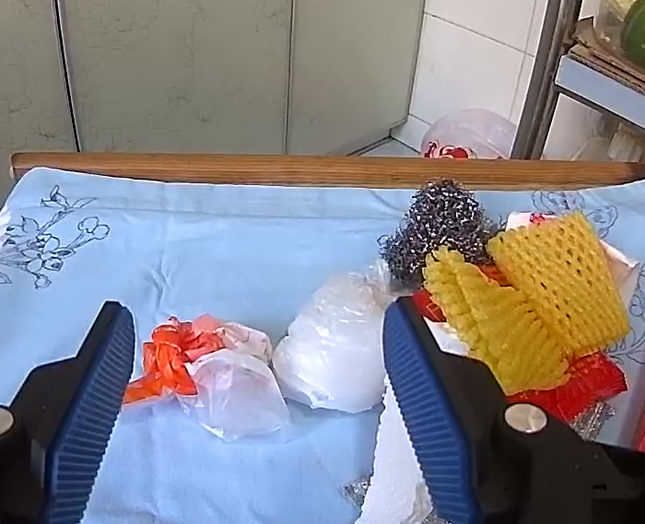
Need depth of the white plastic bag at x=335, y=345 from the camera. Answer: 23.4 centimeters.
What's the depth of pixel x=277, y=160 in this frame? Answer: 38.7 centimeters.
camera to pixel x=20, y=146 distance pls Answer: 67.3 centimeters.
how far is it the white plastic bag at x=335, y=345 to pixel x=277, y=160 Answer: 18.9 centimeters.
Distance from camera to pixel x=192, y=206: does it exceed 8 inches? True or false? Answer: True.
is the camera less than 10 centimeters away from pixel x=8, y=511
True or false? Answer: True.
